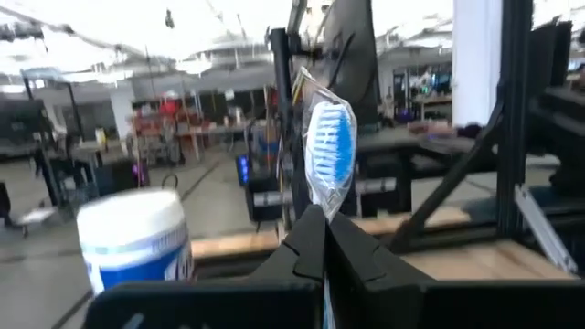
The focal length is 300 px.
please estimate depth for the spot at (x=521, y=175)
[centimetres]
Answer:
55.4 cm
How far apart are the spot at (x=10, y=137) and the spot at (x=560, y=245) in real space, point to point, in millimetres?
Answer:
4528 mm
